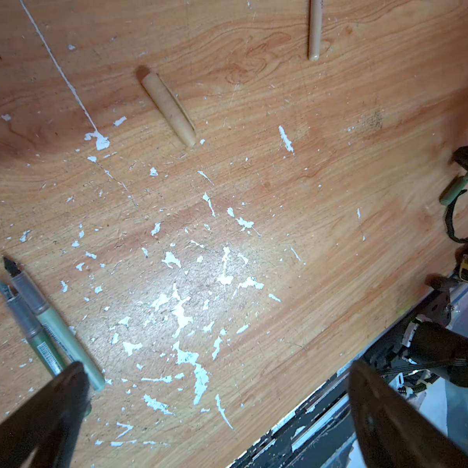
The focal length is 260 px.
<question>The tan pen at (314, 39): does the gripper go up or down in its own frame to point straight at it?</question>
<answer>Up</answer>
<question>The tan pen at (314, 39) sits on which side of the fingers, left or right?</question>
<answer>right</answer>
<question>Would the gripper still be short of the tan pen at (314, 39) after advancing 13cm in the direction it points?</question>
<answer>Yes</answer>
